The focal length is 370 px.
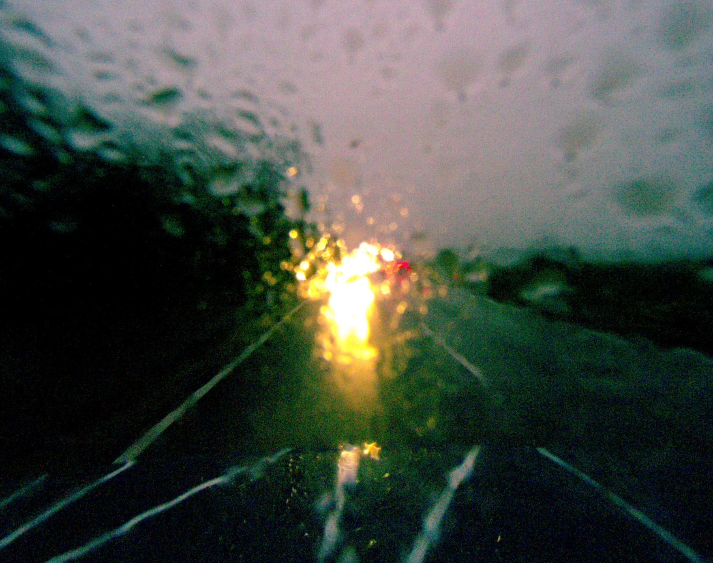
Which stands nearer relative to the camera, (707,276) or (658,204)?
(658,204)

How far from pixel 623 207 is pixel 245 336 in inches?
319

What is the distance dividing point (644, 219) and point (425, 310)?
982cm

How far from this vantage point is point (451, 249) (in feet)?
8.16

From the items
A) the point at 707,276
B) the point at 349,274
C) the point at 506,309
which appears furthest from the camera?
the point at 707,276

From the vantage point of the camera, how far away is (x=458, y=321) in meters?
9.70

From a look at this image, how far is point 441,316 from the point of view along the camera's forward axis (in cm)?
1048

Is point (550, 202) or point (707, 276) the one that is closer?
point (550, 202)

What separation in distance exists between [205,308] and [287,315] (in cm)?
492

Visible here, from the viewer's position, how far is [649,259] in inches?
83.3

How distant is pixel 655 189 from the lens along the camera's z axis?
2107mm

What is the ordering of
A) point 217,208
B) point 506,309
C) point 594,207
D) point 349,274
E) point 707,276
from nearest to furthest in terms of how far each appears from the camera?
point 594,207, point 506,309, point 217,208, point 349,274, point 707,276

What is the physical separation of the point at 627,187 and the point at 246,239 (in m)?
28.8

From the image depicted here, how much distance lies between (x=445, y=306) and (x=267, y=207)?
764 inches

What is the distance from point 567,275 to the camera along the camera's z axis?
17.9 metres

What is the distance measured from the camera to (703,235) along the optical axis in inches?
79.0

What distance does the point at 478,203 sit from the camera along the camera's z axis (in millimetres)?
2349

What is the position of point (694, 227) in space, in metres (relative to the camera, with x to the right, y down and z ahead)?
(1.77, -0.28, 1.95)

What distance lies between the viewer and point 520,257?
63.2 ft

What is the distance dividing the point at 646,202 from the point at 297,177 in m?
25.6

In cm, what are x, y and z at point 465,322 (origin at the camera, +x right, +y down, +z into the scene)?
(279, 104, 963)

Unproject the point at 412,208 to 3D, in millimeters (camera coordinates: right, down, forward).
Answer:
(375, -502, 2515)

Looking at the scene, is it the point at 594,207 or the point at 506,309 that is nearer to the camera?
the point at 594,207
